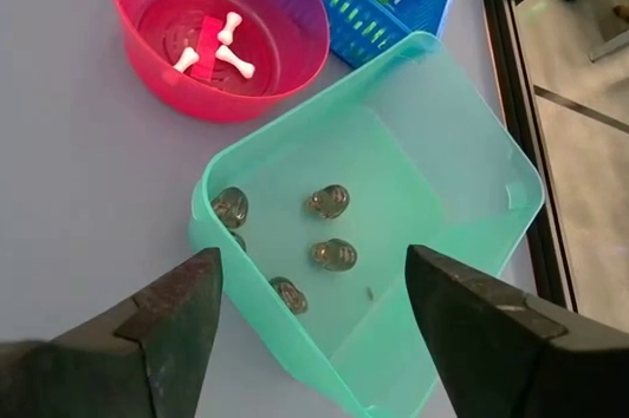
- hmm, the small white bone near x=224, y=53... left of my hand or right? Tell me briefly.
- Left.
- Along the approach axis, how far is the blue basket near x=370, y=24 ahead of the jaws (mm)? Tell me briefly.
- Approx. 171 mm.
- Before approaching the blue basket, how far must I move horizontally and vertically to be lined up (mm)? Tell me briefly.
- 48 mm right and 78 mm up in the tool frame.
- Gripper needs to face the teal bin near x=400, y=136. What's the shift across and up/down (mm)? Reply in plain English.
- 78 mm right and 5 mm up to line up with the teal bin.
